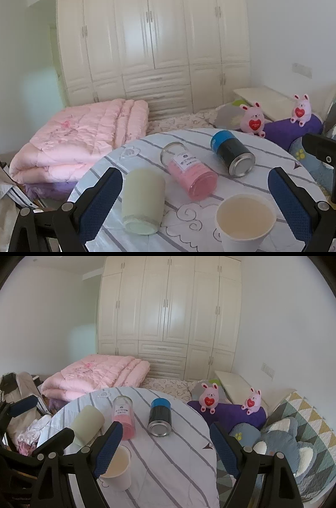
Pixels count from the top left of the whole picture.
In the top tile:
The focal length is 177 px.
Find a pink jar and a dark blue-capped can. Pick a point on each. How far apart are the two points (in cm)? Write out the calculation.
Pink jar: pixel (189, 173), depth ≈ 30.2 cm
Dark blue-capped can: pixel (232, 155), depth ≈ 34.5 cm
Difference in the image plane ≈ 8.8 cm
Depth difference = 34.5 − 30.2 = 4.3 cm
Total distance = √(difference in the image plane² + depth difference²) = √(8.8² + 4.3²) = 9.8 cm
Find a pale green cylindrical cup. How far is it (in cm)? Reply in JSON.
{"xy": [143, 201], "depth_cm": 24.3}
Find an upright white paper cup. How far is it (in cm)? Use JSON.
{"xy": [243, 224], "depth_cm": 17.5}
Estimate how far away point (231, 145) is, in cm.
37.2
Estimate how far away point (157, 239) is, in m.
0.23
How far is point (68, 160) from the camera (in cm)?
75.4
